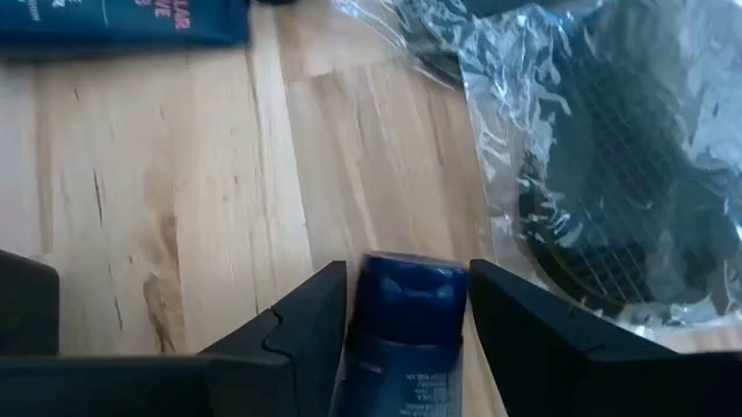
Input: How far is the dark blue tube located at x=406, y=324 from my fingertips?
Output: Approx. 24 millimeters
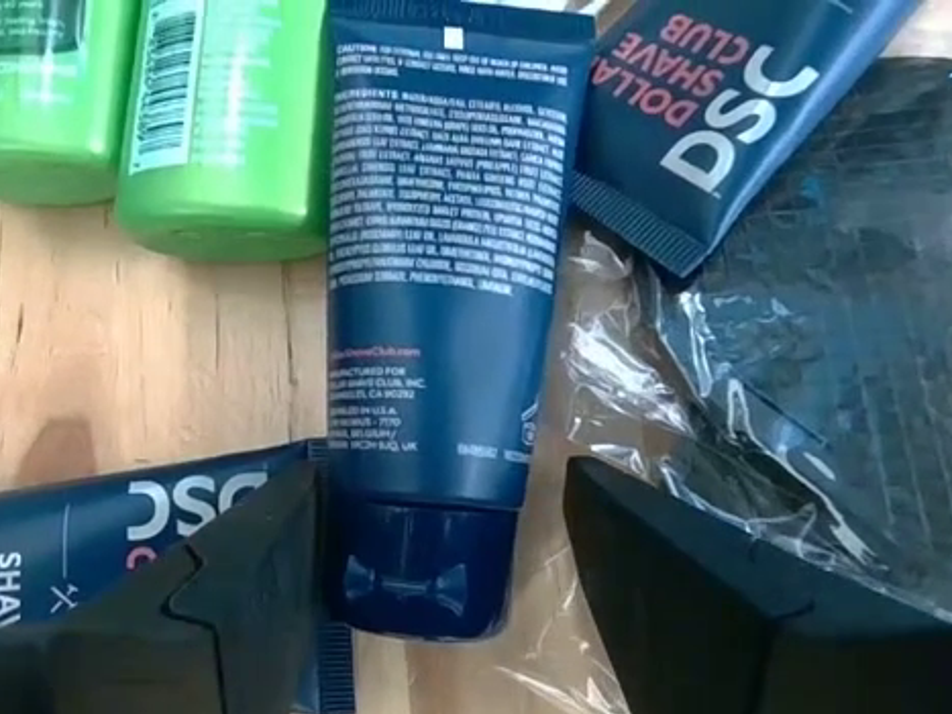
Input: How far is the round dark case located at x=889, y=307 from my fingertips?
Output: Approx. 68 millimeters
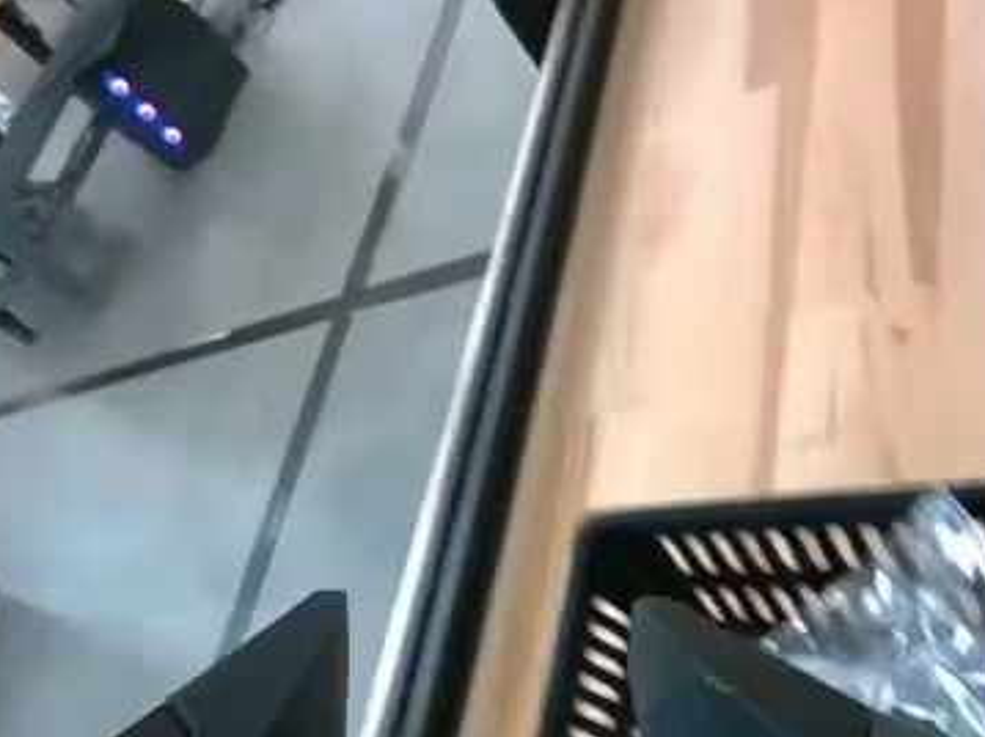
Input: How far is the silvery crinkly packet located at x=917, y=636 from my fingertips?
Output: Approx. 109 millimeters
